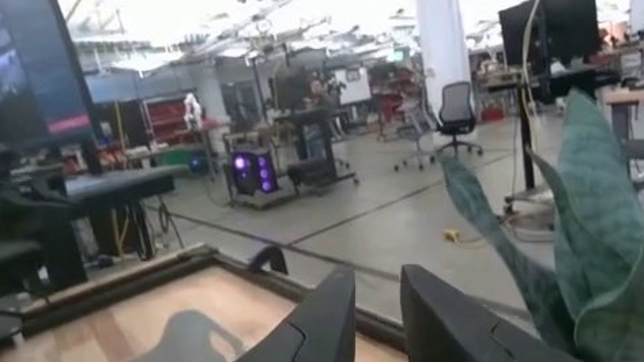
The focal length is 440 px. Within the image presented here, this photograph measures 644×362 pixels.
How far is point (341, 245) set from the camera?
136.26 inches

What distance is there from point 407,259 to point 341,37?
4046 mm

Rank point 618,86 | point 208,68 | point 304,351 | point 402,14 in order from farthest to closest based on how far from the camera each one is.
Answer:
point 402,14 → point 208,68 → point 618,86 → point 304,351

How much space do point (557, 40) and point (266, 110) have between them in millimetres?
3567

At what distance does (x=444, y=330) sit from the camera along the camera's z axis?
0.072 meters

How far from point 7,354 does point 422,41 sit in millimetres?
6122

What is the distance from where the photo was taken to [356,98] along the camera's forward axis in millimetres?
6316

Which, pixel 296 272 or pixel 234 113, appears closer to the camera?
pixel 296 272

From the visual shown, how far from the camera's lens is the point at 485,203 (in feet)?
0.763

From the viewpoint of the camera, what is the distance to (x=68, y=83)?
997 millimetres

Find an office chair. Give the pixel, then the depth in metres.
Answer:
[456,119], 6.025 metres

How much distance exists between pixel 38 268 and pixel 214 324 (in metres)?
0.812

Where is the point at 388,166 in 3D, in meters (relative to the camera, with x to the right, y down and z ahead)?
(0.925, -0.192, 6.129)

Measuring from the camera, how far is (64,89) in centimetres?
100.7

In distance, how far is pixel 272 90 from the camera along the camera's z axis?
5.458 metres

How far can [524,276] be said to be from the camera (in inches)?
8.76

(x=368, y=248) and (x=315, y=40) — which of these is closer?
(x=368, y=248)

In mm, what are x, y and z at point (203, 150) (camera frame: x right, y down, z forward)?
(-1509, -385, 5731)
